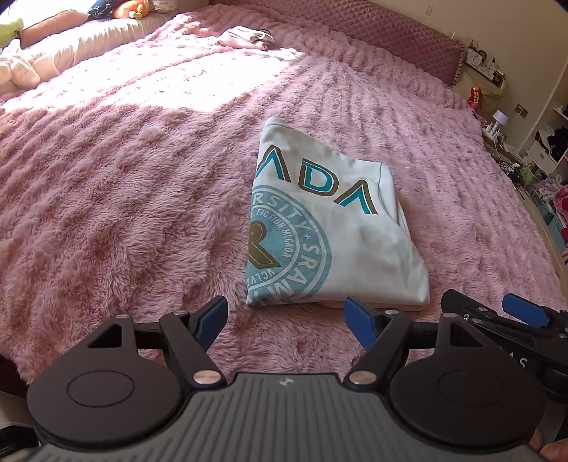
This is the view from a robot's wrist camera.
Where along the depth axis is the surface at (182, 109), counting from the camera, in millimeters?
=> 495 mm
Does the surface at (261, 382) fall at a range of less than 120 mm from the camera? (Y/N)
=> Y
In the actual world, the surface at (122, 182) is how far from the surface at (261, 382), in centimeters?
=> 39.1 cm
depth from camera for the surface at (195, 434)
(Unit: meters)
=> 0.041 m
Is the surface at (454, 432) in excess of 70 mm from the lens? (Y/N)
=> N
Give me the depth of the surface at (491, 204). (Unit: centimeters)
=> 58.8 cm
